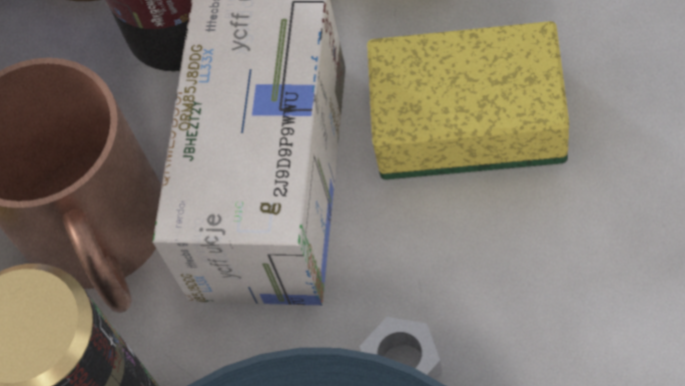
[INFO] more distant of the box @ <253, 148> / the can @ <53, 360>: the box
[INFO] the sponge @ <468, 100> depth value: 62.4 cm
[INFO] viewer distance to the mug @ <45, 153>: 66.1 cm
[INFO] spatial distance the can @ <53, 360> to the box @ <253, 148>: 14.7 cm
